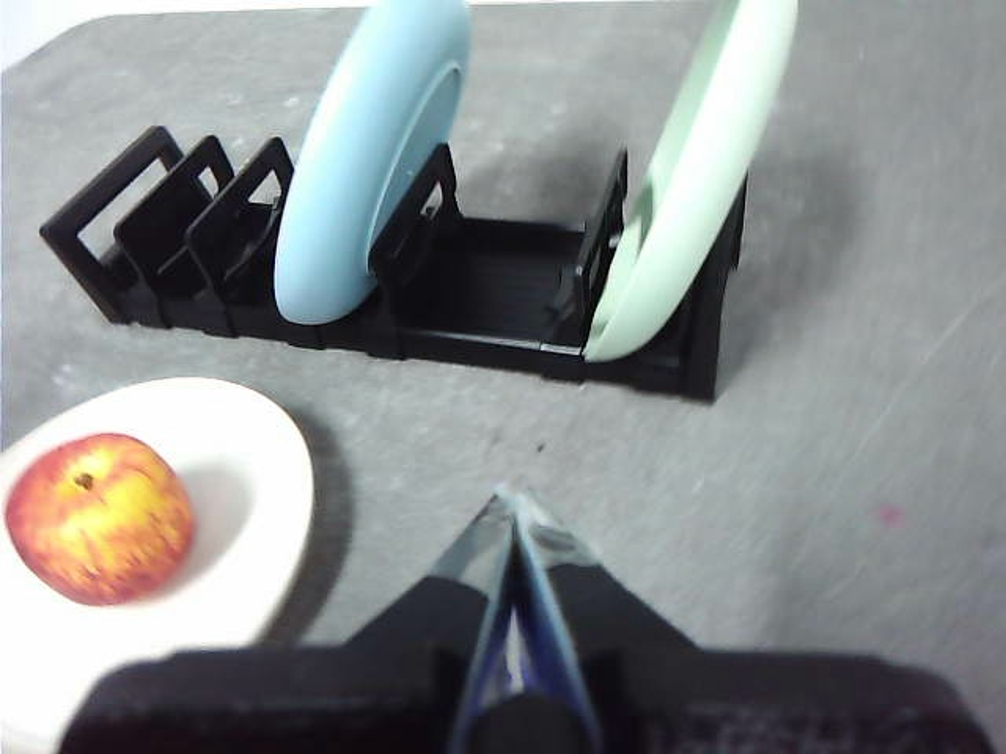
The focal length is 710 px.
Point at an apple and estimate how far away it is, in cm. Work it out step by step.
Position in the image: (99, 511)
Edge pixels: (50, 451), (154, 589)
Apparent span = √((154 - 50)² + (589 - 451)²) = 173 px
True span ≈ 7.7 cm
Depth = focal length · true span / apparent span = 710 · 7.7 / 173 = 31.6 cm
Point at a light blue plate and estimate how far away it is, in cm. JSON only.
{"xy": [385, 110], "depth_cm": 29.9}
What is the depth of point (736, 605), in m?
0.295
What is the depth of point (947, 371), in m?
0.351
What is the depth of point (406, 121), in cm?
31.8
